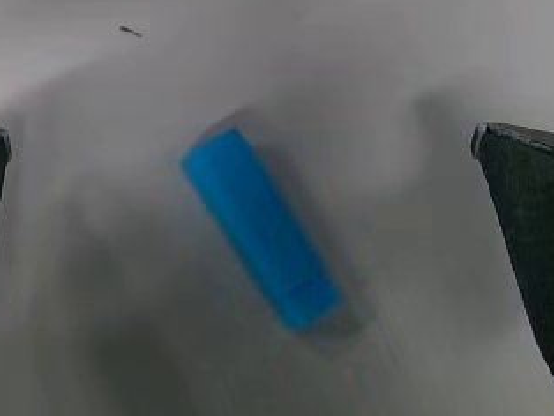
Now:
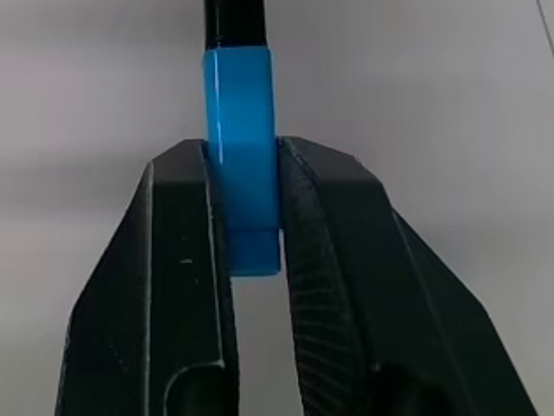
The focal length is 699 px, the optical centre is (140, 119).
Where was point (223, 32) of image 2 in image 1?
moved
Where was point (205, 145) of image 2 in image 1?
on the gripper
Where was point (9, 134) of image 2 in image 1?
out of view
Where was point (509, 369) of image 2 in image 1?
on the gripper
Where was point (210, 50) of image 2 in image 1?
moved
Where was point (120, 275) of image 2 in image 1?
on the gripper
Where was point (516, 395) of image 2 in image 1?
on the gripper
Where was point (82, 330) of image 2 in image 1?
on the gripper
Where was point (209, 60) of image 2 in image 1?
moved
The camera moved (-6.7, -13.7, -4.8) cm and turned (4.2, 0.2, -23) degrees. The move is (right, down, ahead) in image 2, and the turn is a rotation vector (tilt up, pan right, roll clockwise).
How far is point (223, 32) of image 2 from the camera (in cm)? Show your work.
Same point in image 1: it moved, so can't triangulate
Estimated depth ≈ 10.3 cm
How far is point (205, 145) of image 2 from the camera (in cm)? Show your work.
Same point in image 1: it moves with the camera, so can't triangulate
Estimated depth ≈ 9.8 cm
